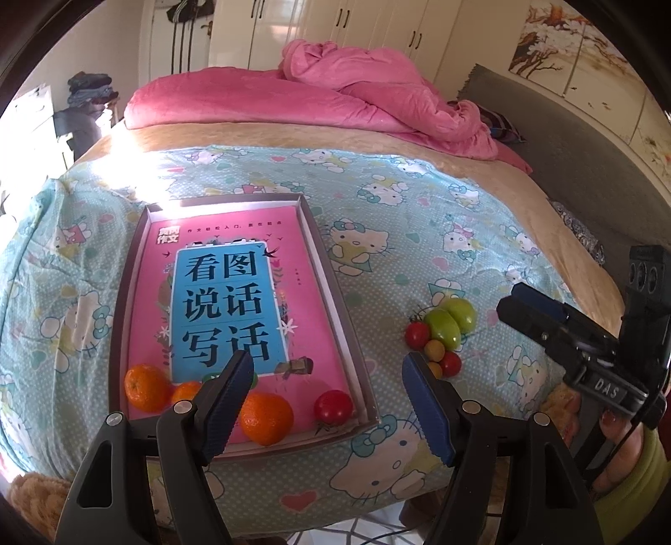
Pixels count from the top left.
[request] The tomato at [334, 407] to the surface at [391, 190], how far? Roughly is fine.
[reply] about 0.42 meters
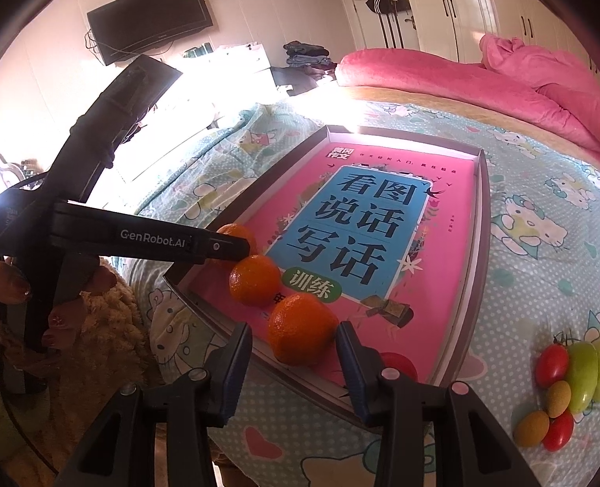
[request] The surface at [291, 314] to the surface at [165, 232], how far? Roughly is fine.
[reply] about 0.07 meters
